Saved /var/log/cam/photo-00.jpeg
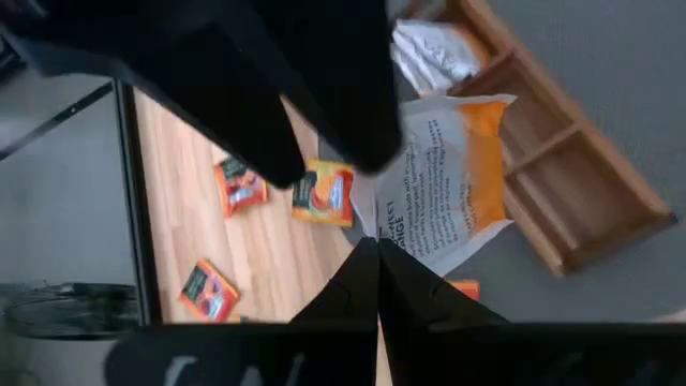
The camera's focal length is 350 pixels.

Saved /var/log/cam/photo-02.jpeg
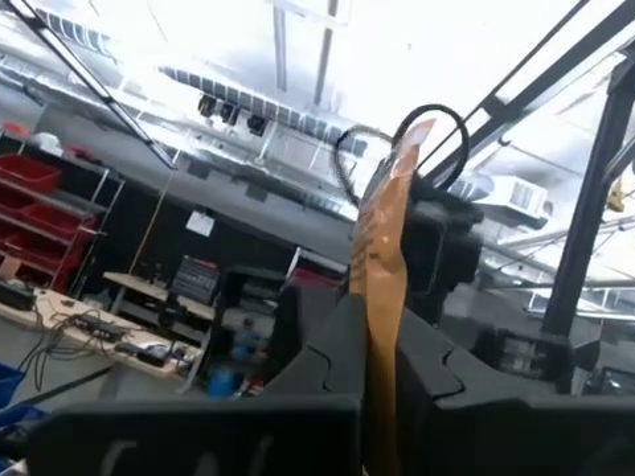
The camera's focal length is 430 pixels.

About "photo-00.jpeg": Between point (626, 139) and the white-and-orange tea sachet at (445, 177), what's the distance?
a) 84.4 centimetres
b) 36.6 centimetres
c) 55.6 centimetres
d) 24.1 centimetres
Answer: d
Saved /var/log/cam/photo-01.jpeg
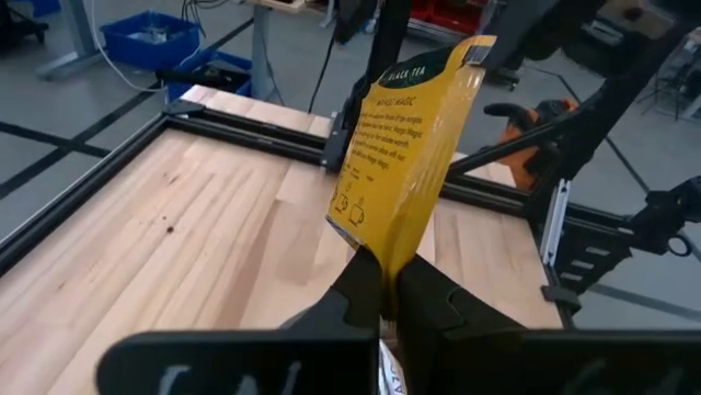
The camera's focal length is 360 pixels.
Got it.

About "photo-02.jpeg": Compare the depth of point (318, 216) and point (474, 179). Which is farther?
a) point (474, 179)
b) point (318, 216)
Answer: b
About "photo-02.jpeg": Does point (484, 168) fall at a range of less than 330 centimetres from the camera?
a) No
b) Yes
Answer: a
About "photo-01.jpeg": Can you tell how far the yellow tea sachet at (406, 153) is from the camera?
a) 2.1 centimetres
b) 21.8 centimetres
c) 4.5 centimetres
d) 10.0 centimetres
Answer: d
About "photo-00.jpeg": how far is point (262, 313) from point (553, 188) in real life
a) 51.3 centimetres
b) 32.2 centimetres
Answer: b
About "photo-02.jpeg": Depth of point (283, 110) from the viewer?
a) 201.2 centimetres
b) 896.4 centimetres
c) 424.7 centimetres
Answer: c
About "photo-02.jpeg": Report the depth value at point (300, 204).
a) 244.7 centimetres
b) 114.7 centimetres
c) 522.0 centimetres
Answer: c
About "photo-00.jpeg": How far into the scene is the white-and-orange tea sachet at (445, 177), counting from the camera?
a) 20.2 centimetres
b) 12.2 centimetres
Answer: b
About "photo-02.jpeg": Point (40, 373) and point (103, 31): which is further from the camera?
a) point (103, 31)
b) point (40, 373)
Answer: a
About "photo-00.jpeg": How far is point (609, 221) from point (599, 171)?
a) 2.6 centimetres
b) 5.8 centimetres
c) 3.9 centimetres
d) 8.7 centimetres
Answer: c
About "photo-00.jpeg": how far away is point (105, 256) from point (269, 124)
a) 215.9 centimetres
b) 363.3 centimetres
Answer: a
